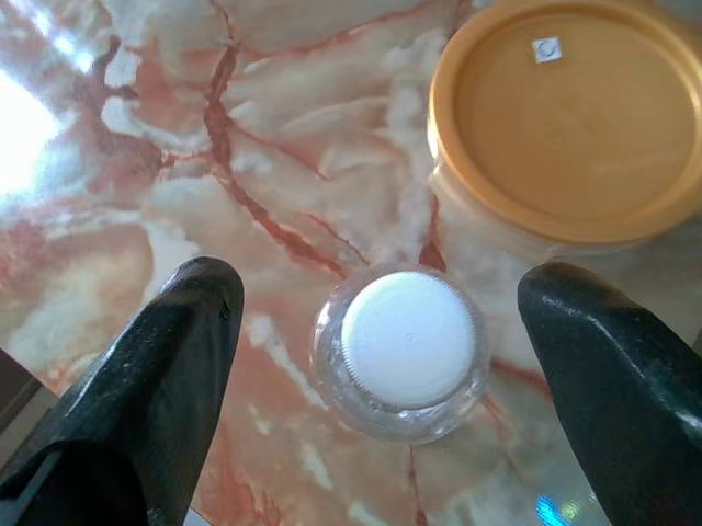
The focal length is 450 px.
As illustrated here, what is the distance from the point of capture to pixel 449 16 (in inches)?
10.30

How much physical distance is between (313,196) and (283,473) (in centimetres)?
13.5

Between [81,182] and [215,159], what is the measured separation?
8.0cm

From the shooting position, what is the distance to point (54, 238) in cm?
24.5

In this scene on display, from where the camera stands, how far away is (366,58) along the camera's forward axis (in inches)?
10.20

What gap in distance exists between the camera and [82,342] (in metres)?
0.227

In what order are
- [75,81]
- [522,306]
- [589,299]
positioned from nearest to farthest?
[589,299] < [522,306] < [75,81]

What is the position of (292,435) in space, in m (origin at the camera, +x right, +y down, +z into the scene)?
(-0.029, 0.080, 0.204)

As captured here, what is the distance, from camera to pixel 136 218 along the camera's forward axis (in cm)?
24.3

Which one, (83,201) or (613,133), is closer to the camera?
(613,133)

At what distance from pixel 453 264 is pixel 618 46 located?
0.114 meters

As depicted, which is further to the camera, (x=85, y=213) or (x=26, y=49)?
(x=26, y=49)

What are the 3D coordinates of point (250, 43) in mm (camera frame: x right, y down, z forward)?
(-64, -133, 271)

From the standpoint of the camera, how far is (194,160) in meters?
0.250

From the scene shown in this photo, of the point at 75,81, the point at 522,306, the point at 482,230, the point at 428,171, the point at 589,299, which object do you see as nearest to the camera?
the point at 589,299

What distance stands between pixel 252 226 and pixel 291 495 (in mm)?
131

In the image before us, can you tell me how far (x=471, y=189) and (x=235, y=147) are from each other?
14.4 cm

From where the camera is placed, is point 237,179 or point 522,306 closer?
point 522,306

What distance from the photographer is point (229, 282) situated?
0.299ft

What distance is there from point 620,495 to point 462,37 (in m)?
0.175

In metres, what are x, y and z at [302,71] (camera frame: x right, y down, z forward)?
(-0.031, -0.111, 0.261)

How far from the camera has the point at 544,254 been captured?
6.51 inches

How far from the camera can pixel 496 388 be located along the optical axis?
0.202 m
